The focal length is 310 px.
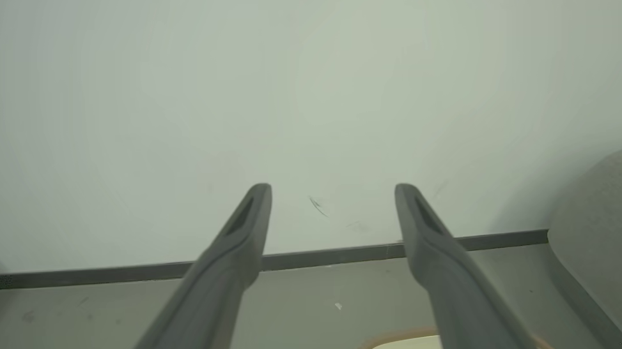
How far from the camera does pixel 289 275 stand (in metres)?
0.723

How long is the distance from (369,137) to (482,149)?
0.229 meters

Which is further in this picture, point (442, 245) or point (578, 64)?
point (578, 64)

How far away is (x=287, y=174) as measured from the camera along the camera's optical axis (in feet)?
1.995

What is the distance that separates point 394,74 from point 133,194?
53.2cm

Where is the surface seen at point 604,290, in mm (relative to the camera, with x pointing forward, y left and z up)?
(463, -474, -192)

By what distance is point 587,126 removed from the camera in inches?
21.72

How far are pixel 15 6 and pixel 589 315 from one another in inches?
41.01

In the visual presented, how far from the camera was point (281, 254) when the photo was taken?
0.732 m

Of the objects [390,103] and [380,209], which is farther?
[380,209]

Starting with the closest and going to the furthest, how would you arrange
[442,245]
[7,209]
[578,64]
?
[442,245] < [578,64] < [7,209]

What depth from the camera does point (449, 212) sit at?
671 millimetres

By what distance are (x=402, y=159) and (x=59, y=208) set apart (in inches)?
26.52

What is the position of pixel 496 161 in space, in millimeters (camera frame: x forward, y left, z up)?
(597, -373, 25)

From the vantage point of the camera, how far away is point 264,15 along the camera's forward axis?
447 mm

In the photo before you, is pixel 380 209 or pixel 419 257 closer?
pixel 419 257

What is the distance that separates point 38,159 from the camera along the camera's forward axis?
1.900 feet

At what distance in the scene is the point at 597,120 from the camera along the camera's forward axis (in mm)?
545

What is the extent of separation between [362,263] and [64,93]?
2.140ft

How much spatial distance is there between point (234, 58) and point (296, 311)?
19.37 inches

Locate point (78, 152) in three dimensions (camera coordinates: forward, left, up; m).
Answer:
(0.574, 0.407, 0.038)

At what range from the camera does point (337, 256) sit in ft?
2.407

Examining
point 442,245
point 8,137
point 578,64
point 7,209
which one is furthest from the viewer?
point 7,209
